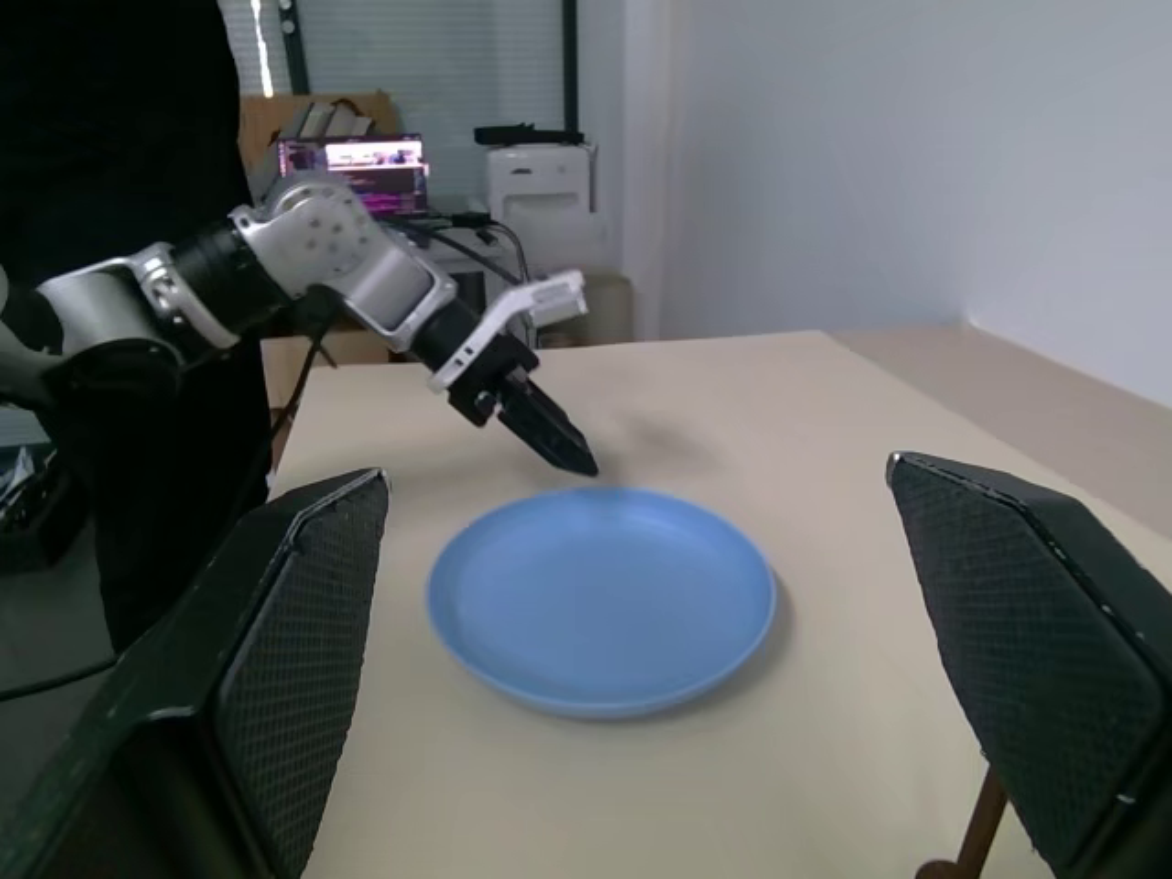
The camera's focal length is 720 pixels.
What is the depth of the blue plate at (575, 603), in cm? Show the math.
Actual size ≈ 17.9 cm
Endpoints: (427, 603), (777, 603)
Size in the image = 777 − 427 = 350 px
Depth = focal length × actual size / size in the image = 720 × 17.9 / 350 = 36.8 cm
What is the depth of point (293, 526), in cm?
7.1
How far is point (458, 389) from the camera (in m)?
0.452
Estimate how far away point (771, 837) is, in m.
0.275
